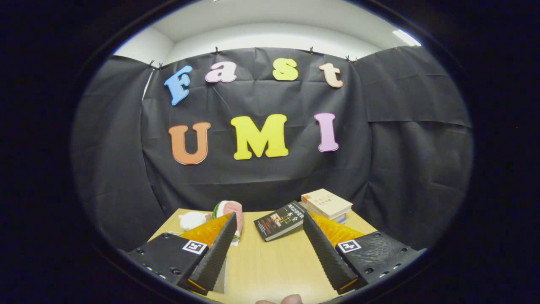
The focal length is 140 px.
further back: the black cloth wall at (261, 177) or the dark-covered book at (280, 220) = The black cloth wall.
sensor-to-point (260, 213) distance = 75.8 cm.
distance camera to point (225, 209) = 58.3 cm.
